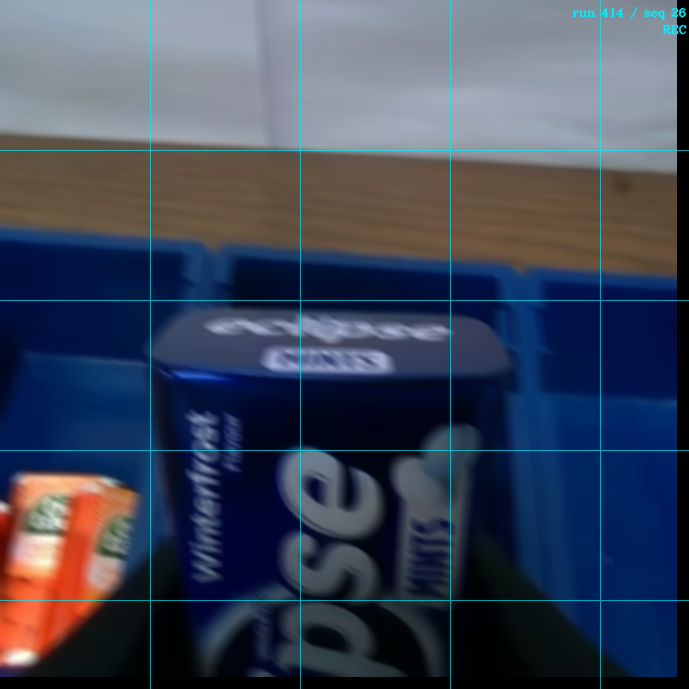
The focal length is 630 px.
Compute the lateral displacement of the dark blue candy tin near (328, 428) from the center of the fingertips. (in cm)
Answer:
Left by 0.1 centimetres
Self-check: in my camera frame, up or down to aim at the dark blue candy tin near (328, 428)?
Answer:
Up
